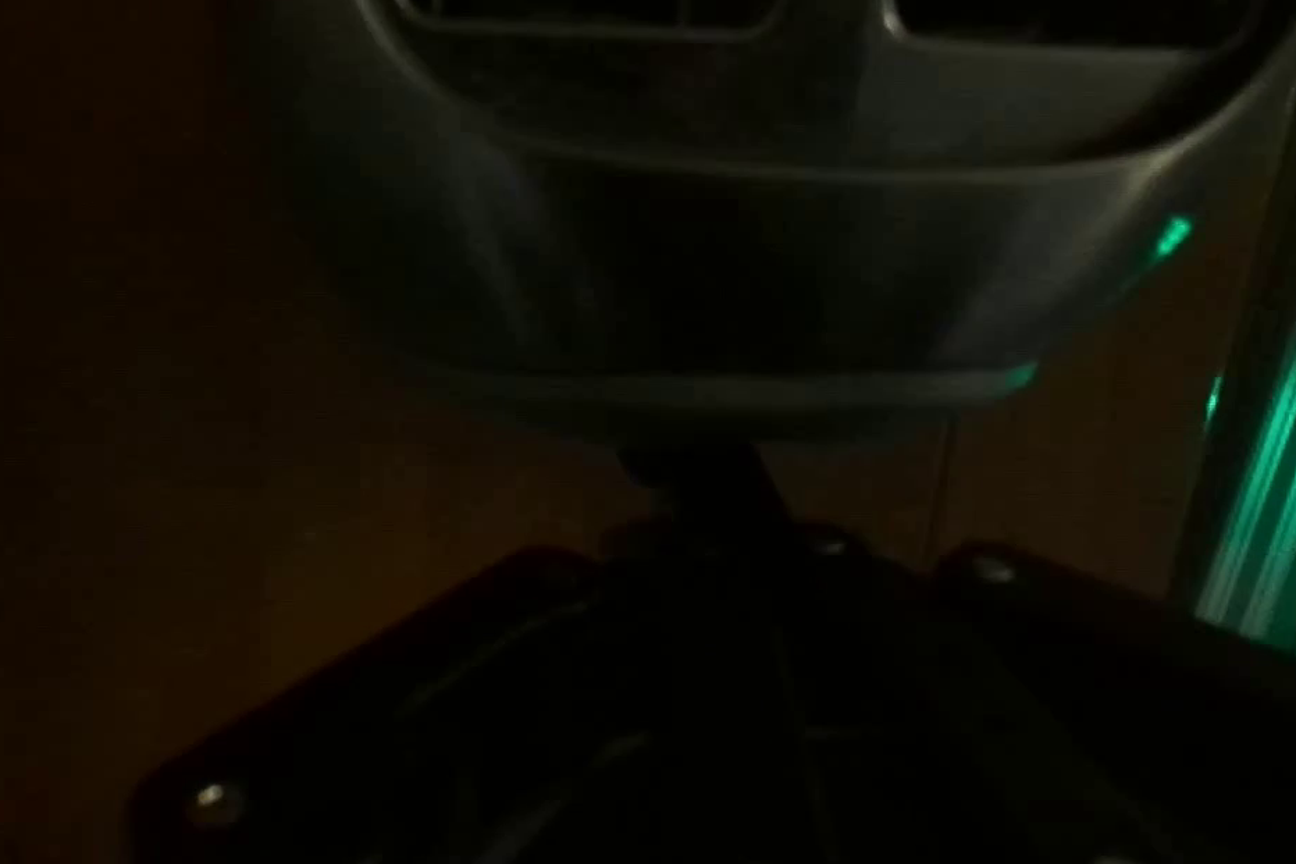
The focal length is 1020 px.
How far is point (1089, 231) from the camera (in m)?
0.111
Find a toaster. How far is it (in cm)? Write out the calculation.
Position in the image: (821, 262)
Edge pixels: (278, 151), (1229, 151)
Size in pixels = 1229 - 278 = 951 px
Physical size: about 10.4 cm
Depth = focal length * physical size / size in pixels = 1020 * 10.4 / 951 = 11.2 cm
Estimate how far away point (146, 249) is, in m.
0.277
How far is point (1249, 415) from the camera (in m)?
0.411
